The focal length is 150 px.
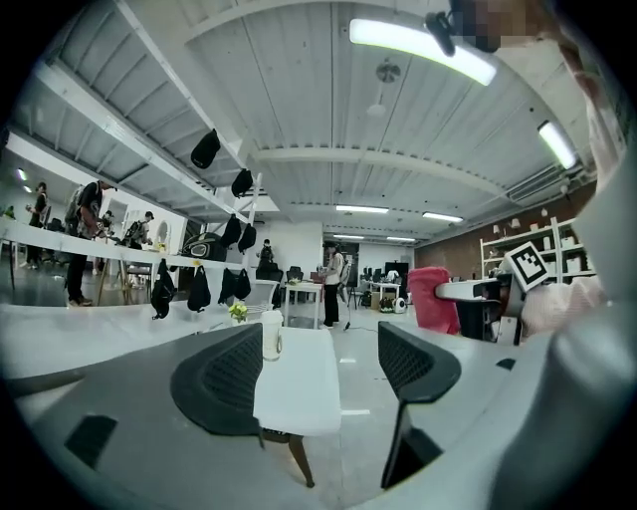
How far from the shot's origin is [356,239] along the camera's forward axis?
17.126 ft

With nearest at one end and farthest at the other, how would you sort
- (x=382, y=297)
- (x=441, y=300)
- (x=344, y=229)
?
1. (x=441, y=300)
2. (x=382, y=297)
3. (x=344, y=229)

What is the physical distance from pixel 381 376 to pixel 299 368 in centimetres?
128.3

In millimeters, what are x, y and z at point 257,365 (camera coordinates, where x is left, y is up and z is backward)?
(39, -68, -75)

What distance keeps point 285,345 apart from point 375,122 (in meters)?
2.465

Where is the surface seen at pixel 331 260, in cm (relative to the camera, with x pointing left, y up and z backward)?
(-19.7, -14.8, -282.5)

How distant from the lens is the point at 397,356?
66 millimetres

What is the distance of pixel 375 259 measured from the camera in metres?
5.250

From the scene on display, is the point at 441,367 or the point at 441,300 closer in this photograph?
the point at 441,367

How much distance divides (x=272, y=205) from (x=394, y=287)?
14.237 feet

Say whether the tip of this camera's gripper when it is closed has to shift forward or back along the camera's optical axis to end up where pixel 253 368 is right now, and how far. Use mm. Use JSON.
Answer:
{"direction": "back", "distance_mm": 39}

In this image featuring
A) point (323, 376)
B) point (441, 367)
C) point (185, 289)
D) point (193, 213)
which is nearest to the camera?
point (441, 367)

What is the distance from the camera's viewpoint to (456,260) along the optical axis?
13.410ft

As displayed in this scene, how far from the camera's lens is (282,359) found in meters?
0.533

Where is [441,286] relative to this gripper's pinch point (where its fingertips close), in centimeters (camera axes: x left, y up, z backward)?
(-19.2, -0.3, -10.0)

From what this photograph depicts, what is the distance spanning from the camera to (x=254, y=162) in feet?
7.245

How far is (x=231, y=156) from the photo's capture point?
0.970 m

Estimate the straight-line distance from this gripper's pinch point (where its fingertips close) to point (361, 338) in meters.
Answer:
2.529

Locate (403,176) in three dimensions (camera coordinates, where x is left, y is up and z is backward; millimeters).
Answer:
(-1585, 1468, -2528)

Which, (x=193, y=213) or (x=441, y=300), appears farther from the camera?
(x=193, y=213)

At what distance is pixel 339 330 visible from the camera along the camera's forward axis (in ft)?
8.172

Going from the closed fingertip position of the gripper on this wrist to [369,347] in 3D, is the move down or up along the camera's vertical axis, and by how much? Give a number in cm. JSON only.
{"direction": "down", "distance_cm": 127.8}

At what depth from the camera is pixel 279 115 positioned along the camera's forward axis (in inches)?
59.14

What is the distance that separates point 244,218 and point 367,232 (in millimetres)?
4412

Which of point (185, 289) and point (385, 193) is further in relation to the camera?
point (385, 193)

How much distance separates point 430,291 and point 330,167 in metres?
2.865

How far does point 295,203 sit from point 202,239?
11.014 feet
